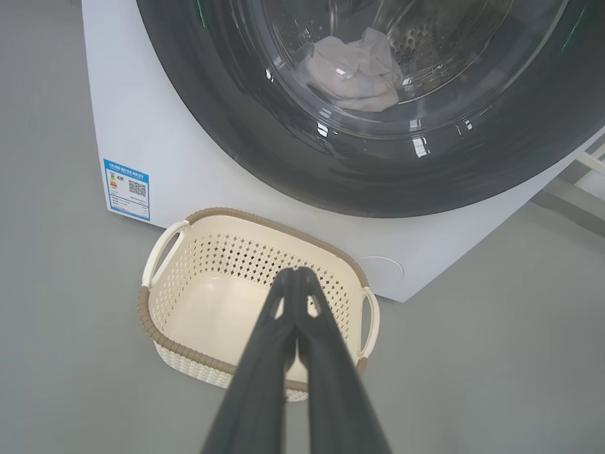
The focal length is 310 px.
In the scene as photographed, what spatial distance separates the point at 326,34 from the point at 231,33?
12.8cm

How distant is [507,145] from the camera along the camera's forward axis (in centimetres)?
30.4

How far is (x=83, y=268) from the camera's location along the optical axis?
437mm

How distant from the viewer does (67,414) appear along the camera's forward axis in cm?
33.2

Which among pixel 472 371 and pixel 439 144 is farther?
pixel 472 371

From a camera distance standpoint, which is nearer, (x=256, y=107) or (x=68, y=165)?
(x=256, y=107)

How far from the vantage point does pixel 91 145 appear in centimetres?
56.8

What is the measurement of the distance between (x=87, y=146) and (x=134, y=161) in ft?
0.808

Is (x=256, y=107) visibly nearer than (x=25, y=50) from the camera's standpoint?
Yes

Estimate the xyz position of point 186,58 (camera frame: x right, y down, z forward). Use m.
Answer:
(-0.109, -0.158, 0.284)

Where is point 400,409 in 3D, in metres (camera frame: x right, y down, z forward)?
(0.148, 0.275, 0.463)

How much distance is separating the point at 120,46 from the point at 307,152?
222 mm

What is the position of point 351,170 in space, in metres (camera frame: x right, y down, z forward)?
(0.057, -0.064, 0.349)

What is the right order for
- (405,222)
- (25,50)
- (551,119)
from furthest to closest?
(25,50), (405,222), (551,119)

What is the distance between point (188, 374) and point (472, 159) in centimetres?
42.8

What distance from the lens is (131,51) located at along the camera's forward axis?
1.009 ft

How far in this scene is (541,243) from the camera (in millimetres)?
995

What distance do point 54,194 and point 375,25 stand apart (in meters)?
0.540

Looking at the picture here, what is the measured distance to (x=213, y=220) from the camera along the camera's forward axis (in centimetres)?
43.1

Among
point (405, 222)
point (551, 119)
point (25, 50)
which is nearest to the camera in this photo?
point (551, 119)

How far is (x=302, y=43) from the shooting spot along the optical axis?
353 mm

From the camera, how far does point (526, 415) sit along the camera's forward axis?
528mm

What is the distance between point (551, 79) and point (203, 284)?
19.49 inches
